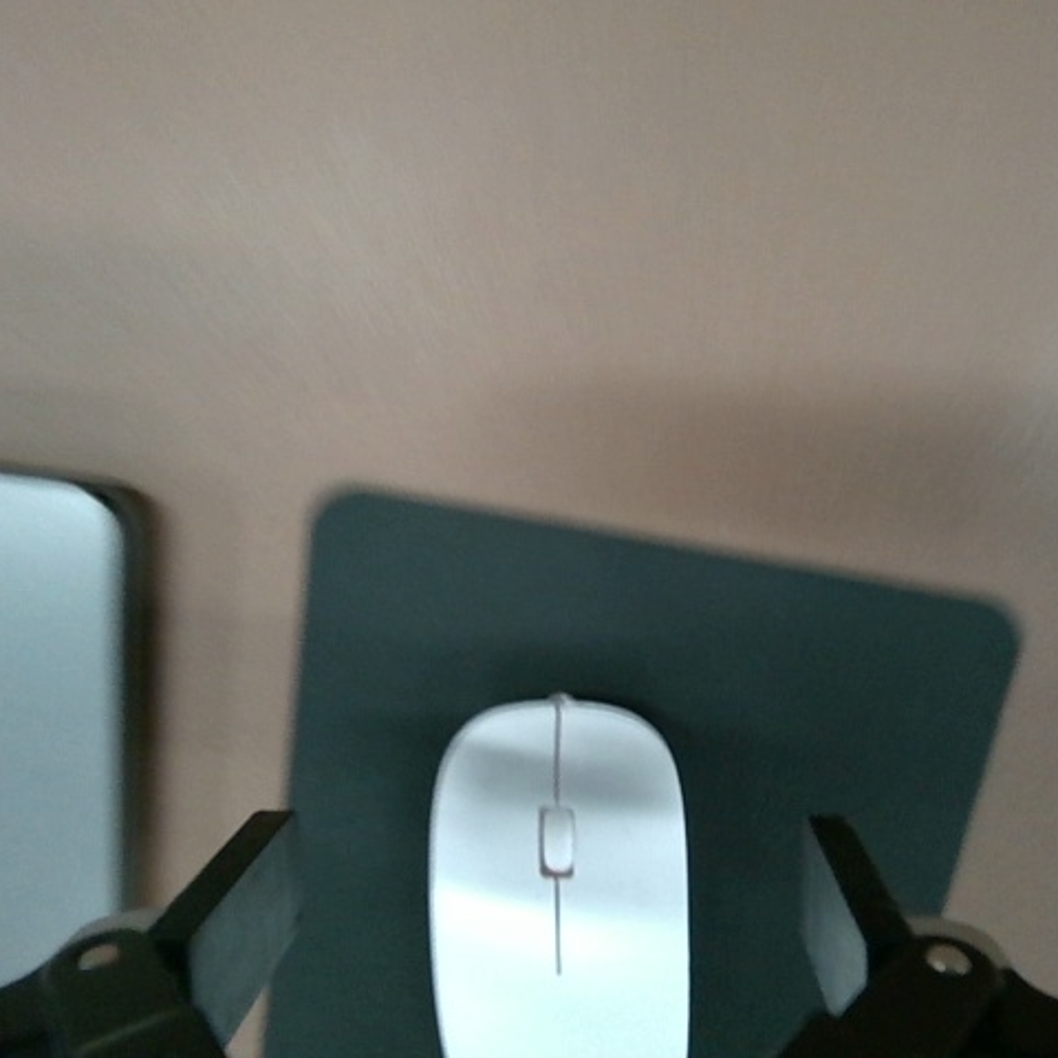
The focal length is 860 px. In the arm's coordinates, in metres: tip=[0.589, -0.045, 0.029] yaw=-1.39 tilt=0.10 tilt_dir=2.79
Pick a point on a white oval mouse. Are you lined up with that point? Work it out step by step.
White oval mouse: at (560, 935)
Spot straight below the gripper: (559, 817)
Offset right in the image ≈ 0.000 m
Offset up in the image ≈ -0.024 m
Image right, in the arm's axes = (cos(yaw), sin(yaw)) = (cos(-1.39), sin(-1.39)) = (0.180, -0.984)
Image up, in the arm's axes = (-sin(yaw), cos(yaw)) = (0.984, 0.180)
Move = offset right * image right + offset up * image up = 0.000 * (0.180, -0.984) + (-0.024) * (0.984, 0.180) = (-0.024, -0.004) m
Target = tip + move = (0.589, -0.045) + (-0.024, -0.004) = (0.565, -0.049) m
Distance to move = sqrt((-0.024)^2 + (-0.004)^2) = 0.024 m
Lined up (within 0.02 m)? 0.024 >= 0.02, so no
